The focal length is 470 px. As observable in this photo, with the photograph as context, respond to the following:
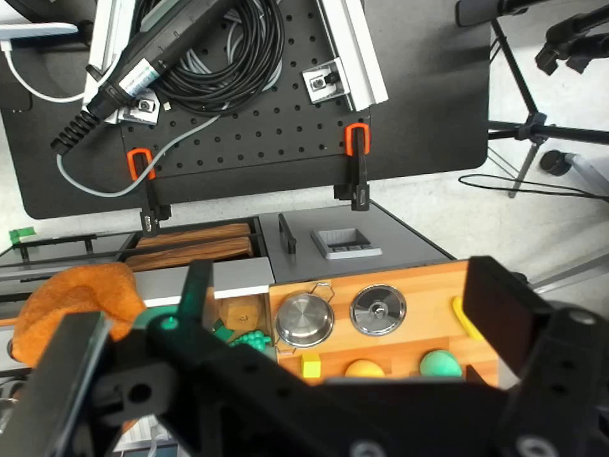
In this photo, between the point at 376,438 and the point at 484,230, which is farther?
the point at 484,230

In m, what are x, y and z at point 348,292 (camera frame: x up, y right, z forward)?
(-0.109, 0.073, 0.797)

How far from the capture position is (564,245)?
148.7 cm

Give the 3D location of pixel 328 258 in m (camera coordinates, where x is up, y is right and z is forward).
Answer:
(-0.058, 0.046, 0.902)

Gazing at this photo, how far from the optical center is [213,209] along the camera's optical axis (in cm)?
132.5

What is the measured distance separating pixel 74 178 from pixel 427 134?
45.1cm

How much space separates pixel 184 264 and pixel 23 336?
347 mm

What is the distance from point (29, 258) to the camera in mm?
1147

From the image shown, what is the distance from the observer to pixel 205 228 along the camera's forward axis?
1.27m

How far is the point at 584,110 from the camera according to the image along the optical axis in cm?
140.1

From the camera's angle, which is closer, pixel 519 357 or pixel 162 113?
pixel 519 357

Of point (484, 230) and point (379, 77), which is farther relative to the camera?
point (484, 230)

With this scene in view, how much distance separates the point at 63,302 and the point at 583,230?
4.744ft

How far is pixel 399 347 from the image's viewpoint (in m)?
0.83

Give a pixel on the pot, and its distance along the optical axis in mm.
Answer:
[304,319], 795 mm

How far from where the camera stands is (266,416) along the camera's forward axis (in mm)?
78

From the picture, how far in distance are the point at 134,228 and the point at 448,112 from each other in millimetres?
988

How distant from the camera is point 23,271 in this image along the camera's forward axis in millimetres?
1041

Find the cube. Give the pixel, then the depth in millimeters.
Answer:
(311, 366), 806 millimeters
